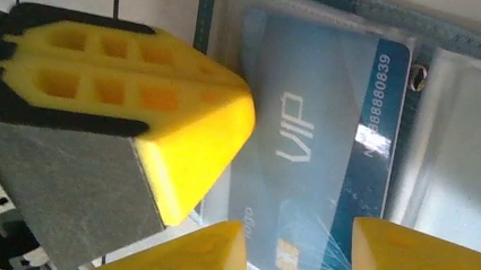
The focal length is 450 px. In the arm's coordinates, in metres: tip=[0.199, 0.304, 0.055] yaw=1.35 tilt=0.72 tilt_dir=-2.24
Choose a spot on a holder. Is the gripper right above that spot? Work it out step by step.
Holder: pixel (302, 130)
Where the gripper would land: (373, 189)
Gap right in the picture ≈ -0.022 m
Gap up in the picture ≈ 0.012 m
Picture right, in the arm's axes = (cos(yaw), sin(yaw)) = (cos(1.35), sin(1.35)) = (0.219, 0.976)
Picture up, in the arm's axes = (-sin(yaw), cos(yaw)) = (-0.976, 0.219)
Move = gap right · picture right + gap up · picture up = -0.022 · (0.219, 0.976) + 0.012 · (-0.976, 0.219) = (-0.017, -0.019) m
Goal = tip + move = (0.199, 0.304) + (-0.017, -0.019) = (0.182, 0.285) m
Distance to move = √((-0.017)² + (-0.019)²) = 0.025 m
Lined up (within 0.02 m)? 0.025 ≥ 0.02, so no
